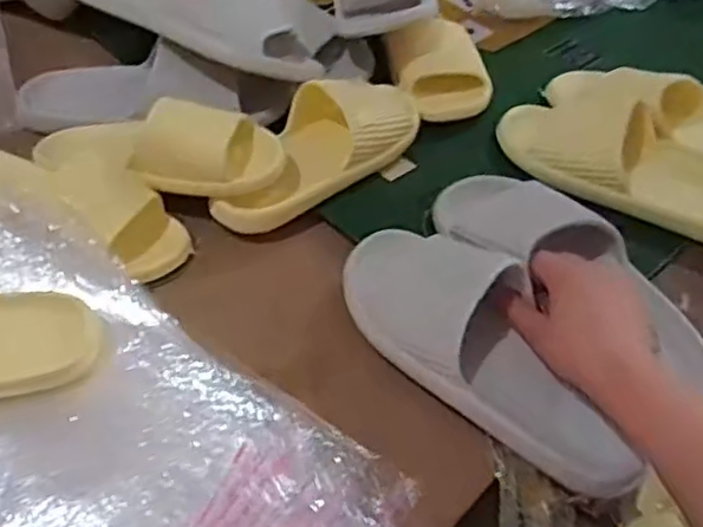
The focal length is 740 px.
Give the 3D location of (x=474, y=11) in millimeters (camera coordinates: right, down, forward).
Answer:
(161, -330, 974)

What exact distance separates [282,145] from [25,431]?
1.136 ft

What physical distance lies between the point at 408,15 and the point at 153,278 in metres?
0.403

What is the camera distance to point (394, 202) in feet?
2.285

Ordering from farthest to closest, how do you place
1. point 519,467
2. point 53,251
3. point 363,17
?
point 363,17 > point 53,251 > point 519,467

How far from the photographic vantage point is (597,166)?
708 mm

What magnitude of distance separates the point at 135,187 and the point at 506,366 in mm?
350

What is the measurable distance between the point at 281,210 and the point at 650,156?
367mm

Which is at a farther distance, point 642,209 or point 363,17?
point 363,17

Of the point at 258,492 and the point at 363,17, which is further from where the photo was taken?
the point at 363,17

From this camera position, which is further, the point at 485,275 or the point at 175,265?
the point at 175,265

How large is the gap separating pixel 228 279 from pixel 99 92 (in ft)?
0.752

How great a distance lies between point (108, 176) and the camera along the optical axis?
64.6cm

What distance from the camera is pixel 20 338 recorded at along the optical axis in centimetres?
54.3

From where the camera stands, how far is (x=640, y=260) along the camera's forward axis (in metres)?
0.717

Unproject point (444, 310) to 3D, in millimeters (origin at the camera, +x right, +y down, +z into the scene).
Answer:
(69, 35, 554)

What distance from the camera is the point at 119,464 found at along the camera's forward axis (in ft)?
1.606

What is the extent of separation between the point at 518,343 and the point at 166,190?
331 mm

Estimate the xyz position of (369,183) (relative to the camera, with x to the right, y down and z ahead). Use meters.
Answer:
(0.017, -0.078, 0.723)

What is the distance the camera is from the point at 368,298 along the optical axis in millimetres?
585

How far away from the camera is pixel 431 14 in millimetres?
806

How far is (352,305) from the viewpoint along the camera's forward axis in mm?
598

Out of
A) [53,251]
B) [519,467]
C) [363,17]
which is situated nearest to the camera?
[519,467]
